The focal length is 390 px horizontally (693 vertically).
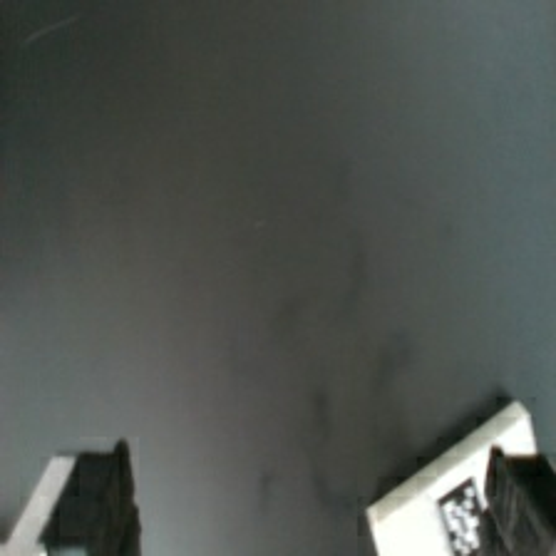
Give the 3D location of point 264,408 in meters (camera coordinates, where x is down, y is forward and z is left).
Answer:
(0.041, 0.210, 0.009)

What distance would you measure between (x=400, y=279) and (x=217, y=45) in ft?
0.370

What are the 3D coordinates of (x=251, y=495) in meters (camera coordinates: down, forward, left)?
(0.069, 0.216, 0.017)

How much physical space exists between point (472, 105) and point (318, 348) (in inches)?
4.01

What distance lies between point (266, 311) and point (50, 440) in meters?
0.121

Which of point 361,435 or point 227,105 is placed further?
point 361,435

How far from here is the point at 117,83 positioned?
0.616 feet

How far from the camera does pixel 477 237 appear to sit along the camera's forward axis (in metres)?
0.201

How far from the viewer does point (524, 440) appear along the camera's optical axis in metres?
0.206

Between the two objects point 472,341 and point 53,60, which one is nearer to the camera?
point 53,60

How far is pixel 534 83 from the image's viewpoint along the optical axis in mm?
192

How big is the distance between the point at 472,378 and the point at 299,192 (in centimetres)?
10.9

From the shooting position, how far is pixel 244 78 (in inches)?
7.45

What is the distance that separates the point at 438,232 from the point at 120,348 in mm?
167

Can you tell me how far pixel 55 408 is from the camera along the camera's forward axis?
207 millimetres

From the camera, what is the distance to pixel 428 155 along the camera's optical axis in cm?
19.6

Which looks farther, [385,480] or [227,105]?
[385,480]

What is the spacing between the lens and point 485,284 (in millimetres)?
204

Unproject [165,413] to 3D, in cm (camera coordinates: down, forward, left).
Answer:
(4.2, 20.9, 6.2)

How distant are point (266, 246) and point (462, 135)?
10.2 cm

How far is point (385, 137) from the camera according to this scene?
19.4cm
